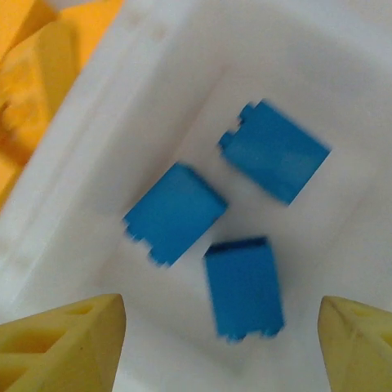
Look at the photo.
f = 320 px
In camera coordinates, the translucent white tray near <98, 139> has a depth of 10.6 centimeters.
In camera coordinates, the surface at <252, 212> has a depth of 17.2 centimeters.
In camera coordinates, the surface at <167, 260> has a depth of 14.8 centimeters.
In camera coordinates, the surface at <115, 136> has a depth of 10.7 centimeters.
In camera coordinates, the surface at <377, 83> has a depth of 10.3 centimeters.
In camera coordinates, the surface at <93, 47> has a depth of 15.0 centimeters.
